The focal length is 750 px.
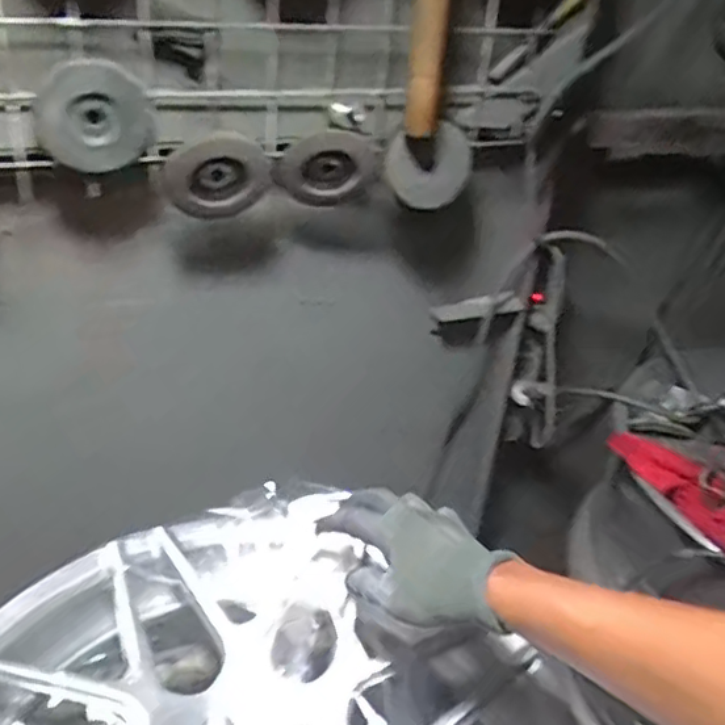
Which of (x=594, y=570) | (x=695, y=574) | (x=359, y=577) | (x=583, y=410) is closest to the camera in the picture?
(x=359, y=577)

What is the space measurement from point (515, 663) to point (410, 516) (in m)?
0.184

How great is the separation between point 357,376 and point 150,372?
24.1 centimetres

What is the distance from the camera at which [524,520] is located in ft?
4.101

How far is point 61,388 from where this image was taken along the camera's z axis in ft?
2.595

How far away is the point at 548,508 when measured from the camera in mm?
1206

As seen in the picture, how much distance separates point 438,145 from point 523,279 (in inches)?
8.92

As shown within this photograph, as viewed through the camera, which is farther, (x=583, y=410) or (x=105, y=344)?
(x=583, y=410)

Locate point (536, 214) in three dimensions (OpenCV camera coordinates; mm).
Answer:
(186, -158, 797)

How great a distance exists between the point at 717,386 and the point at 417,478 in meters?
0.394

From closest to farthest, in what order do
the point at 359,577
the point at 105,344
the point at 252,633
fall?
the point at 359,577, the point at 252,633, the point at 105,344

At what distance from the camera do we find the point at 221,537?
710 millimetres

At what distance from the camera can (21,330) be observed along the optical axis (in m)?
0.733

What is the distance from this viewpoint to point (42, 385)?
0.775m

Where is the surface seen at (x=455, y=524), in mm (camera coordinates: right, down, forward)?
(71, 124, 571)

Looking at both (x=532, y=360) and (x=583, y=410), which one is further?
(x=583, y=410)

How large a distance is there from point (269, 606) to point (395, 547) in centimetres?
18.7

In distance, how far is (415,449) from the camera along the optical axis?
954mm

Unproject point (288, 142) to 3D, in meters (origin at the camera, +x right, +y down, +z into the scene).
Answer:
(-0.066, -0.195, 0.661)

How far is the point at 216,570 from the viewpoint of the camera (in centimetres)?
68.1

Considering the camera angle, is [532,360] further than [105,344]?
Yes

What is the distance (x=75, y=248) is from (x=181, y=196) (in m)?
0.142

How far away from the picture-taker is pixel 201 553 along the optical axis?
69.7 cm
